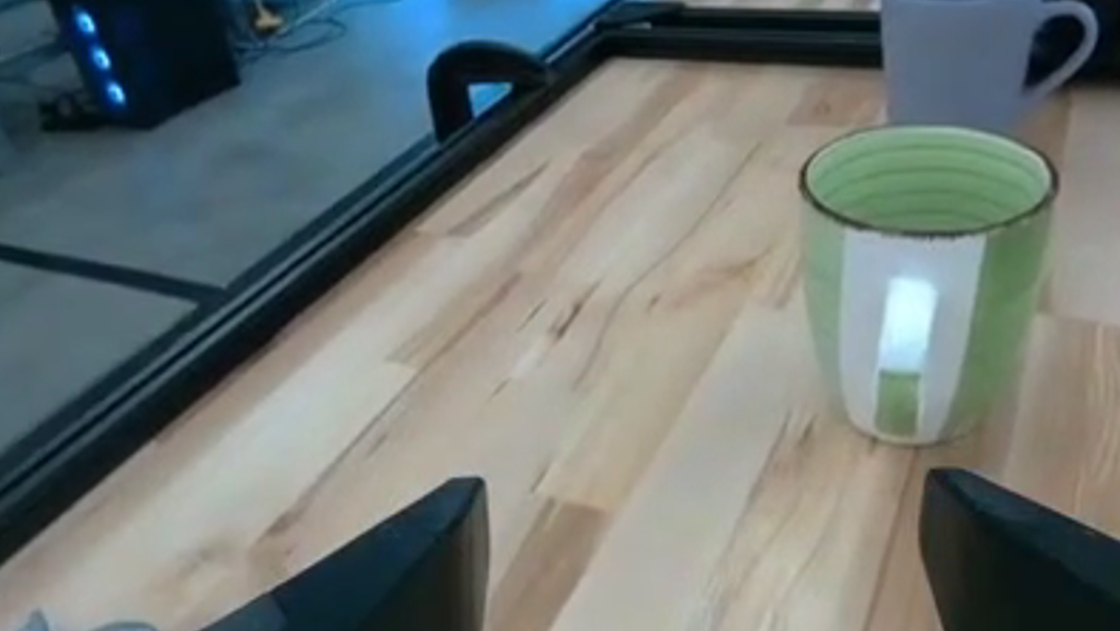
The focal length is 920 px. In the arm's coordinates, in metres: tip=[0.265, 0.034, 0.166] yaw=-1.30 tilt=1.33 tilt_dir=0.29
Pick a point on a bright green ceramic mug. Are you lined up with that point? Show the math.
Bright green ceramic mug: at (930, 197)
Where the gripper would land if lowered straight down: below the image
Error right in the image ≈ 0.108 m
Error up in the image ≈ 0.255 m
Image right, in the arm's axes = (cos(yaw), sin(yaw)) = (cos(-1.30), sin(-1.30)) = (0.267, -0.964)
Image up, in the arm's axes = (-sin(yaw), cos(yaw)) = (0.964, 0.267)
Move = error right · image right + error up · image up = 0.108 · (0.267, -0.964) + 0.255 · (0.964, 0.267) = (0.275, -0.036) m
Target = tip + move = (0.265, 0.034) + (0.275, -0.036) = (0.540, -0.002) m
Distance to move = √(0.275² + (-0.036)²) = 0.277 m
Lined up (within 0.02 m)? 0.277 ≥ 0.02, so no
